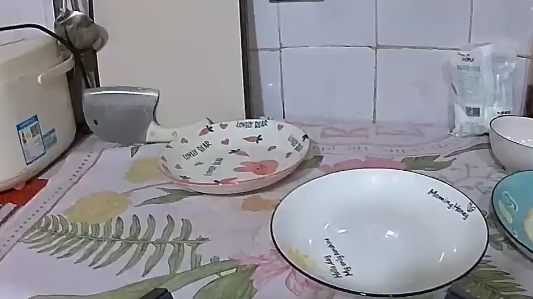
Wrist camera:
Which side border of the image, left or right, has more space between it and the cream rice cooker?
right
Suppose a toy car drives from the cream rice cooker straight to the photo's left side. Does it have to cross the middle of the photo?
no
